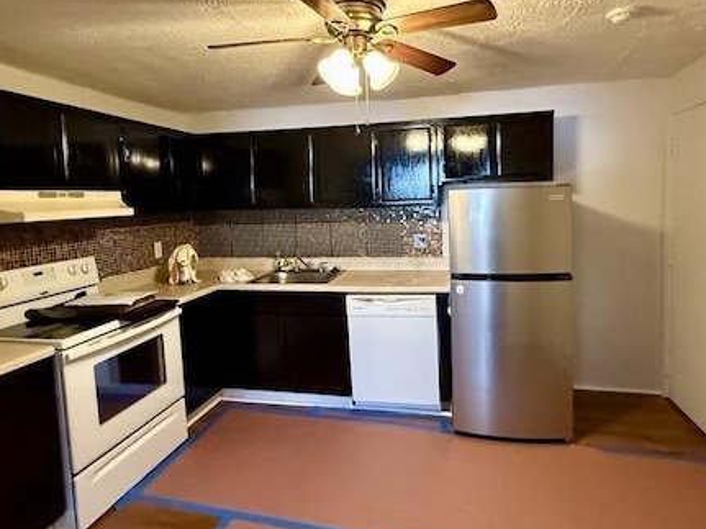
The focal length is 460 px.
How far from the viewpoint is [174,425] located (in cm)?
292

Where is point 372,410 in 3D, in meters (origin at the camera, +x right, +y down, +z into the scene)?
(0.15, 1.02, 3.33)

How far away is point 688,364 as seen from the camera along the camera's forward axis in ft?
9.41

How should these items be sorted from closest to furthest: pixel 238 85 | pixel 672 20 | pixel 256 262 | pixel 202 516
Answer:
pixel 672 20
pixel 202 516
pixel 238 85
pixel 256 262

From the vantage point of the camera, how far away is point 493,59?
2.48 metres

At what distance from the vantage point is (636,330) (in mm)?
3236

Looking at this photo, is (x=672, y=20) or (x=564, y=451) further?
(x=564, y=451)

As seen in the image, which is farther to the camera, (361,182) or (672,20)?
(361,182)

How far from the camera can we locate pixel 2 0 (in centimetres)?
172

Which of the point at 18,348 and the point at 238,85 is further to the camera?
the point at 238,85

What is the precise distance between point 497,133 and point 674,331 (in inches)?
71.4

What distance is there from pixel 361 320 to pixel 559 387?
1.30 meters

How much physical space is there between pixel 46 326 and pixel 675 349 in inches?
149

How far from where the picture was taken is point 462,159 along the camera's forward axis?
3.17 m

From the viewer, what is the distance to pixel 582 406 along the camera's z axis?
3174mm

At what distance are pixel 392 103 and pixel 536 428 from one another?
2493 millimetres

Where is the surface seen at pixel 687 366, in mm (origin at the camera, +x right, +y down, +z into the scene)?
(2162, 649, 2891)

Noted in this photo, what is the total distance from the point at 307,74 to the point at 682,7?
190cm

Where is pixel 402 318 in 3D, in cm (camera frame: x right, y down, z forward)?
(34, 35, 310)

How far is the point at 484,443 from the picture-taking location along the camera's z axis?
9.31 feet

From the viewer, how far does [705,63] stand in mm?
2446

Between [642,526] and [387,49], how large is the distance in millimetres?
2354

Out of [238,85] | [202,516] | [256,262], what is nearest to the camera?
[202,516]
